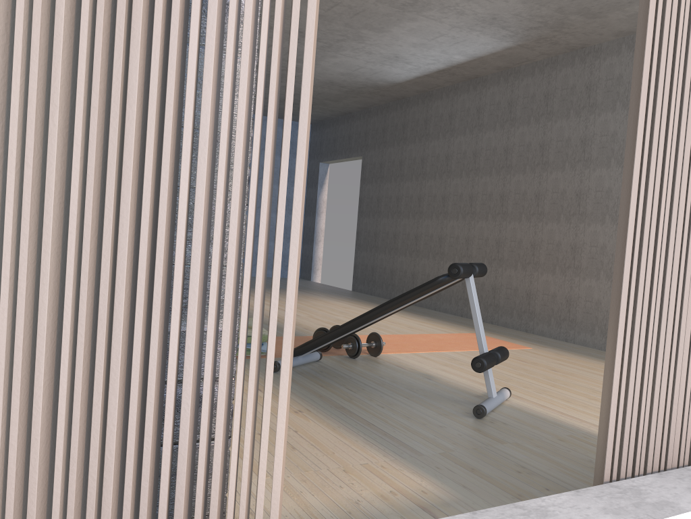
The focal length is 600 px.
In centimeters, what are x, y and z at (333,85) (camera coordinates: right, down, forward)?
(-16, -226, 778)

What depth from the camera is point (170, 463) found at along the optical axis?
3.33 feet

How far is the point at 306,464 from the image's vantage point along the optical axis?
2.19 meters

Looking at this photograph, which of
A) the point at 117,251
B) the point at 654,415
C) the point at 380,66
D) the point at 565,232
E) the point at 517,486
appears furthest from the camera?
the point at 380,66

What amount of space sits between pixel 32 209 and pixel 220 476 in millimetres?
542

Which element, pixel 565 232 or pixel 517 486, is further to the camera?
pixel 565 232

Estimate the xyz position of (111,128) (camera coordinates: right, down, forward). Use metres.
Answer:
(-0.36, -0.20, 0.92)

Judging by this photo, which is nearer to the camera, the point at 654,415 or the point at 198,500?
the point at 198,500

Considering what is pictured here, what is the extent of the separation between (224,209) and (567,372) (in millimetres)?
3744

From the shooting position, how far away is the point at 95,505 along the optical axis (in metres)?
0.95

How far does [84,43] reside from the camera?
0.89m

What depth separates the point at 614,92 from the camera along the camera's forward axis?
17.4 feet

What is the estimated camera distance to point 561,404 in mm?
3329

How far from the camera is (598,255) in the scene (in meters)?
5.38

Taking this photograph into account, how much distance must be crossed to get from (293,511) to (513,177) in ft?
17.0

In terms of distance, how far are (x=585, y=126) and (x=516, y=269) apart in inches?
61.4

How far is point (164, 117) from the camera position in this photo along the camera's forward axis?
3.30ft

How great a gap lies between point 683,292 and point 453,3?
380 cm

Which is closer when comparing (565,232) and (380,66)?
(565,232)

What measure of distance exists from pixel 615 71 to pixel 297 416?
4.37 m

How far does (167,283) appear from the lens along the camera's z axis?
1.01 metres

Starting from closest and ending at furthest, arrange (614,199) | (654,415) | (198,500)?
(198,500) < (654,415) < (614,199)

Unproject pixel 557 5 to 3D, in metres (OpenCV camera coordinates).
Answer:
(1.67, -1.99, 4.70)
